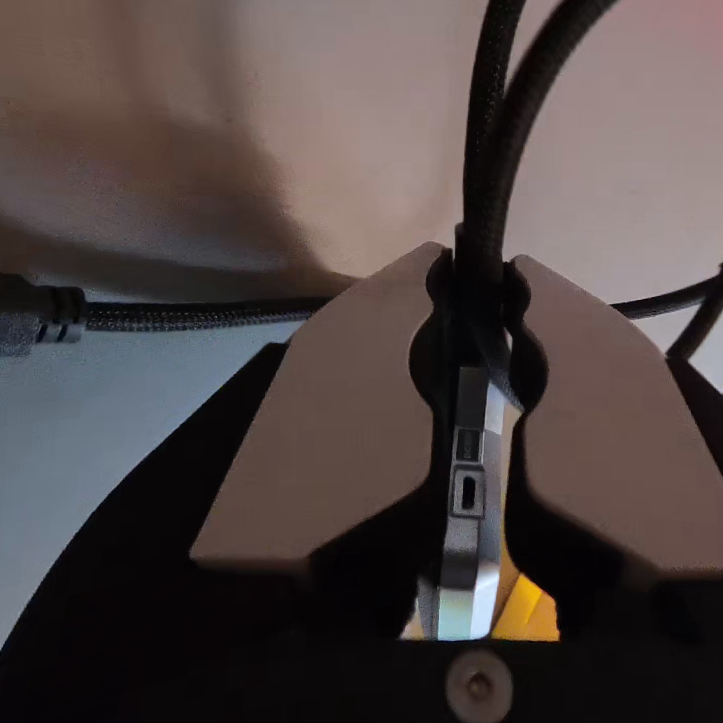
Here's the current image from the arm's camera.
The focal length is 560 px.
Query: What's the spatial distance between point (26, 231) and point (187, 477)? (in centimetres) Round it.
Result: About 10 cm.
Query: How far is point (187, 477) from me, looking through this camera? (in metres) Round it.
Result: About 0.08 m.
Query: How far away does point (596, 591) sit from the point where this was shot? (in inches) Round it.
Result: About 3 in.
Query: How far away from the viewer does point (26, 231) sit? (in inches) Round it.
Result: About 6 in.
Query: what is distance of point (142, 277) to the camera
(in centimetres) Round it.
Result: About 17 cm.
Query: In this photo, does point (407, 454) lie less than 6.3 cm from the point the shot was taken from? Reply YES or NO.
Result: NO.
